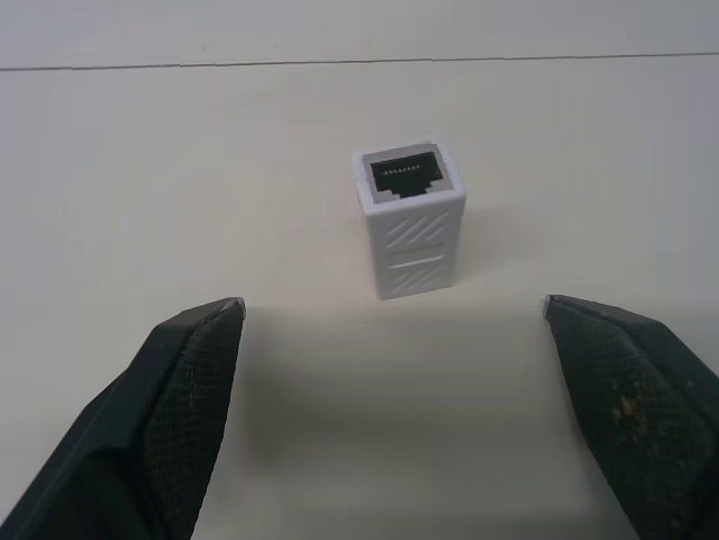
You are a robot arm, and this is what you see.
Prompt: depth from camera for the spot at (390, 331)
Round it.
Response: The spot at (390, 331) lies at roughly 11 centimeters from the camera.

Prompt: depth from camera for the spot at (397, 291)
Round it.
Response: The spot at (397, 291) lies at roughly 11 centimeters from the camera.

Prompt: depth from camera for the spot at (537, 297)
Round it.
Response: The spot at (537, 297) lies at roughly 11 centimeters from the camera.

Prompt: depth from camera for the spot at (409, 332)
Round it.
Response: The spot at (409, 332) lies at roughly 11 centimeters from the camera.

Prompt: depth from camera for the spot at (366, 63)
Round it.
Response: The spot at (366, 63) lies at roughly 17 centimeters from the camera.

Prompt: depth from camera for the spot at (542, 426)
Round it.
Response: The spot at (542, 426) lies at roughly 10 centimeters from the camera.

